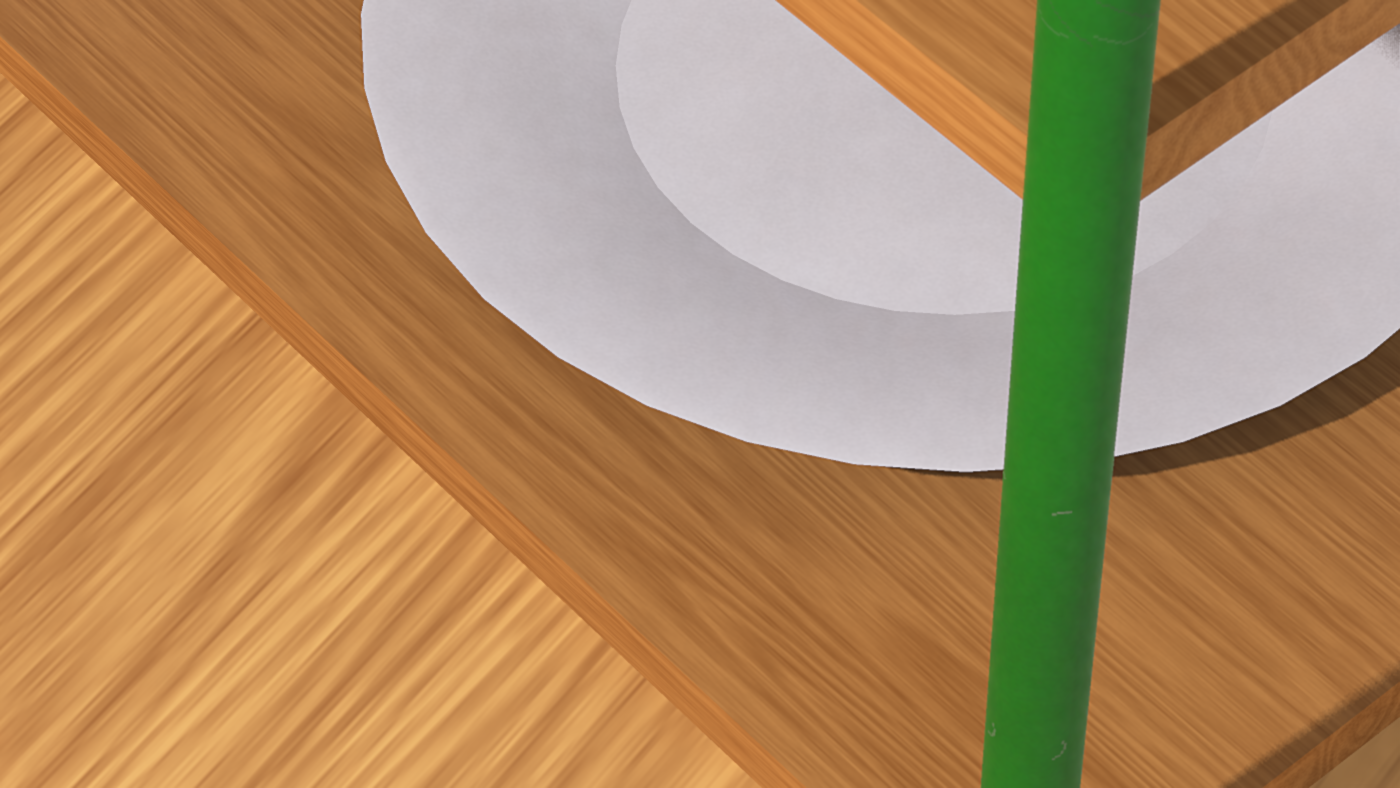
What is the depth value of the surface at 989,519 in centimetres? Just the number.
66.8
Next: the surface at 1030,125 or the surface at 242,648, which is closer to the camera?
surface at 1030,125
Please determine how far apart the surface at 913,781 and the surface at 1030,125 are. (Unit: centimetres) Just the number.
17.8
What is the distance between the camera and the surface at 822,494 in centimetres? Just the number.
67.1
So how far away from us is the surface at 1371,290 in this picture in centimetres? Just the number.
67.7
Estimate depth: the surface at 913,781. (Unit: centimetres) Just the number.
63.7
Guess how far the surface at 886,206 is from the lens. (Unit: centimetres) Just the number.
70.3
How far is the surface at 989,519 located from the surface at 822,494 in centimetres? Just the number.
2.6
